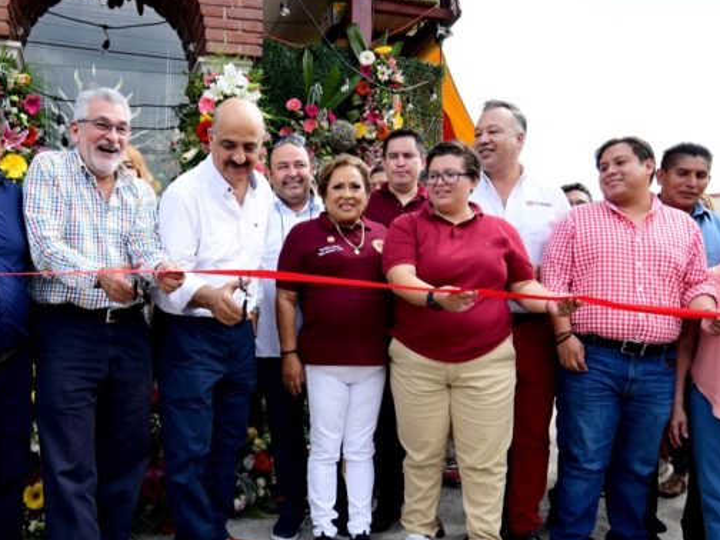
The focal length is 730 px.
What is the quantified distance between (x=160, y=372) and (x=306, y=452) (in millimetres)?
1067

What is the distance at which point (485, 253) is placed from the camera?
3181mm

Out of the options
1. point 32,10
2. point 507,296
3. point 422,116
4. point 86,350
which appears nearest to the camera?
point 86,350

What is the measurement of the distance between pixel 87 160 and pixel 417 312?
148cm

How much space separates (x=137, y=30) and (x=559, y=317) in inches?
247

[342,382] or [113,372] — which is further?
[342,382]

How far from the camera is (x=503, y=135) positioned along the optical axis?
12.5ft

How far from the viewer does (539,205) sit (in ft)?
12.9

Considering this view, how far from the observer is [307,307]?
334cm

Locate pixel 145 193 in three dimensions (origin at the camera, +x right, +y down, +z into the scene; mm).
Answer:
(-872, -303, 2918)

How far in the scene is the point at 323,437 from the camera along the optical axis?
332 centimetres

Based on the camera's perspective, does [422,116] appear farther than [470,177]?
Yes

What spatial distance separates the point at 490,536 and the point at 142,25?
651cm

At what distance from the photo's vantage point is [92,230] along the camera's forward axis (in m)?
2.69

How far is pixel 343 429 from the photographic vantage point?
3.36 meters

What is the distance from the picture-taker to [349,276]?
131 inches

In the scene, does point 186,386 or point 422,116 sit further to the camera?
point 422,116

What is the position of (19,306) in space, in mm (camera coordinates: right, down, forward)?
(-1209, 131, 2506)

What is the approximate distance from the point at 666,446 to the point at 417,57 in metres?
5.76

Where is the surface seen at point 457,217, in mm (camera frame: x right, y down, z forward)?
(415, -218, 3241)

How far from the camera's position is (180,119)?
202 inches

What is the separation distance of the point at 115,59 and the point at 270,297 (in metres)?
5.38

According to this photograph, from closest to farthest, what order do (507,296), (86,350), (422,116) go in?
1. (86,350)
2. (507,296)
3. (422,116)
